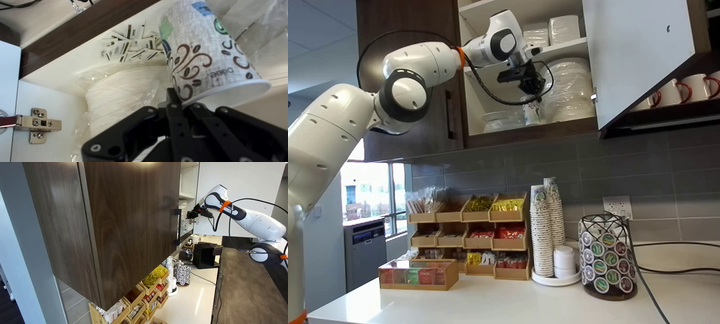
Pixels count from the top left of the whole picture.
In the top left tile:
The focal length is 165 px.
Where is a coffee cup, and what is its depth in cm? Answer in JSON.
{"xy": [202, 51], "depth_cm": 13.5}
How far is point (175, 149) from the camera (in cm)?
7.5
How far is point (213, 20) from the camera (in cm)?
15.3
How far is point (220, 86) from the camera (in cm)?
12.0
